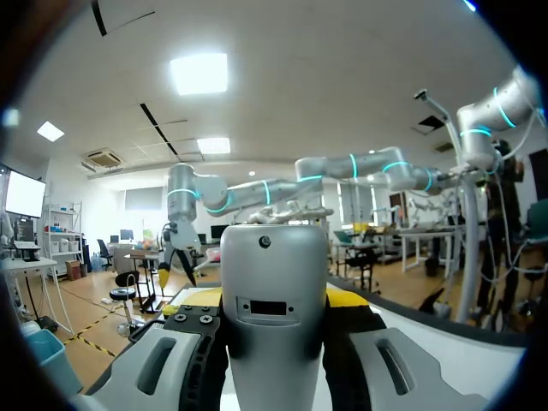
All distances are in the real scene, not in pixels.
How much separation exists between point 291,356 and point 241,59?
206.5cm

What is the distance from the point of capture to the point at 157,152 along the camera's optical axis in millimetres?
2995

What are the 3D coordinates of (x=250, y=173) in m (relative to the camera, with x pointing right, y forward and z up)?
(-0.721, 4.584, 0.995)

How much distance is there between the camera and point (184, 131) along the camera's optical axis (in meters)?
2.491

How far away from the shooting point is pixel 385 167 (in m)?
0.656

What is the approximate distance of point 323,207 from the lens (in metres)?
2.207

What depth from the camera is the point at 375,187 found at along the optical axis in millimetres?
4721

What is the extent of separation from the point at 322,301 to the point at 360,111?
9.661ft

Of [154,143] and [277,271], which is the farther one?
[154,143]

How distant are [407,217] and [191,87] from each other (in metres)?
5.982

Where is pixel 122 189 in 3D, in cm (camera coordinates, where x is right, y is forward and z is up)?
(-486.6, 409.3, 69.7)

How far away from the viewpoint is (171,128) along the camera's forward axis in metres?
2.301

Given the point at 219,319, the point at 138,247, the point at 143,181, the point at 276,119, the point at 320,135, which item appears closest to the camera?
the point at 219,319

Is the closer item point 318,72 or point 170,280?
point 318,72

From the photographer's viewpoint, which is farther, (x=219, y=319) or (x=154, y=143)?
(x=154, y=143)

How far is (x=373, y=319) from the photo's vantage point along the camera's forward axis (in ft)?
0.204

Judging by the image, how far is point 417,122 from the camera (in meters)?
2.220

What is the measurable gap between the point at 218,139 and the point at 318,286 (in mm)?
3314

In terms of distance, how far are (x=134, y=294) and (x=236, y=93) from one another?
2505 mm

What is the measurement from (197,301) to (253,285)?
0.133 ft

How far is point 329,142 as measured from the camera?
10.924 feet

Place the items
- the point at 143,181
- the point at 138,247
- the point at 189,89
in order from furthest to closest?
the point at 143,181, the point at 138,247, the point at 189,89

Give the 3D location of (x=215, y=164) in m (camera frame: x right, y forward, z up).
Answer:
(-1.435, 3.866, 1.073)
